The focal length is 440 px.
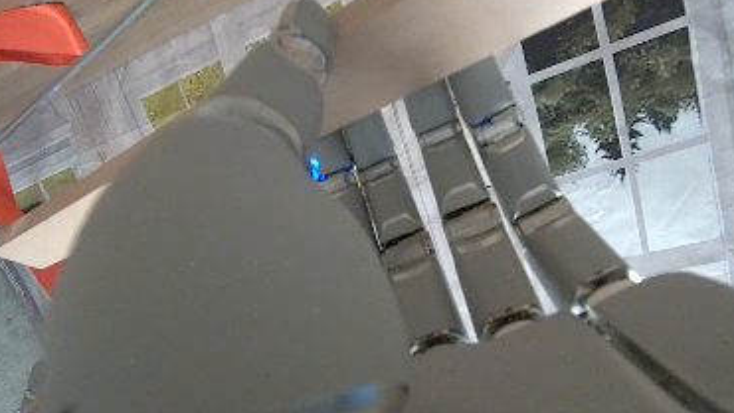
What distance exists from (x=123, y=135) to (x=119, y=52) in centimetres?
14.6

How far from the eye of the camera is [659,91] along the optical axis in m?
0.522

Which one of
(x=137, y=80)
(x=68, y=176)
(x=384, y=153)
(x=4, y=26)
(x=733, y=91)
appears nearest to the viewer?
(x=384, y=153)

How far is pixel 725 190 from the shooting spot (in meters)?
0.526

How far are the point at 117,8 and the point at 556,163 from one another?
1.714ft

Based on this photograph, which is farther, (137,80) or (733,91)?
(137,80)

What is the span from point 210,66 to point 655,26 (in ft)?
1.834

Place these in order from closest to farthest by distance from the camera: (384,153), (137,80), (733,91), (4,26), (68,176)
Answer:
1. (384,153)
2. (4,26)
3. (733,91)
4. (137,80)
5. (68,176)

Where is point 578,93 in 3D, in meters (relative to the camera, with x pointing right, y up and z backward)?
(0.252, 0.121, -0.542)

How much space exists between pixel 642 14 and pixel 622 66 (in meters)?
0.051

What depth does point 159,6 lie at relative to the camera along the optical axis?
0.501 metres

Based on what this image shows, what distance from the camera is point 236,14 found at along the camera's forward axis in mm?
614

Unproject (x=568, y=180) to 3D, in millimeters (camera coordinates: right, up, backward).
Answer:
(254, 28, -565)

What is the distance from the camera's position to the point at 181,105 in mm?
668

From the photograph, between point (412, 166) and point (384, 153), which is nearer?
point (384, 153)

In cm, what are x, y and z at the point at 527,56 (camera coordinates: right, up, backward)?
(19.1, 16.3, -54.6)

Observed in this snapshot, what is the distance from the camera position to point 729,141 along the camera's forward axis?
0.516 metres

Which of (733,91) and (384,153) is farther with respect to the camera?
(733,91)

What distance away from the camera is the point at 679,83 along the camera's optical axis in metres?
0.516

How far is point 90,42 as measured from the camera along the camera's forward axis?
51.9 centimetres

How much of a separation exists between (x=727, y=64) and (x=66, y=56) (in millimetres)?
681

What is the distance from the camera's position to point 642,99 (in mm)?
527

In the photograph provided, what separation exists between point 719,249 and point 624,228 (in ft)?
0.353
